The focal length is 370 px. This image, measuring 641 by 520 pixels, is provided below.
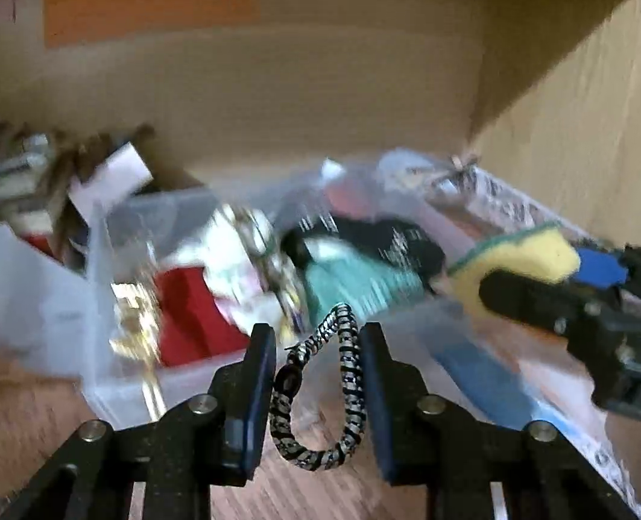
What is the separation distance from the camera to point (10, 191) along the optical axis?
18.7 cm

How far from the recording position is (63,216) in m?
0.26

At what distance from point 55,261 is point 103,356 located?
14.8 centimetres

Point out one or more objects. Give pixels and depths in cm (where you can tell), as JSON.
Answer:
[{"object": "clear plastic bin", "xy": [117, 364]}, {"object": "red cloth", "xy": [192, 316], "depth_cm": 17.8}]

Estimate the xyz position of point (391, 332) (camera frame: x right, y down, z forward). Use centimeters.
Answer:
(3.9, 4.0, 19.9)

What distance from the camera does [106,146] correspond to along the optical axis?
26.2 centimetres

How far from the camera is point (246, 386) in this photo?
8.7cm

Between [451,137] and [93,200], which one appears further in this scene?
[451,137]

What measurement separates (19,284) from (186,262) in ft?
0.45

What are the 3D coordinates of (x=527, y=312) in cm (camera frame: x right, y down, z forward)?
(7.9, 2.1, 12.4)

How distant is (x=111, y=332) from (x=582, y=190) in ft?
1.51

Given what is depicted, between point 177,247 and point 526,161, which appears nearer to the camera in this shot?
point 177,247

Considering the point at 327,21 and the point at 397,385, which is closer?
the point at 397,385

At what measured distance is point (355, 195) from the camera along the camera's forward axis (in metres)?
0.34

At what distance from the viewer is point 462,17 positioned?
0.37 meters

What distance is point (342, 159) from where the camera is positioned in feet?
1.44

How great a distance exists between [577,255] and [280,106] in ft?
1.04

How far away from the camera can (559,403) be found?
216 mm
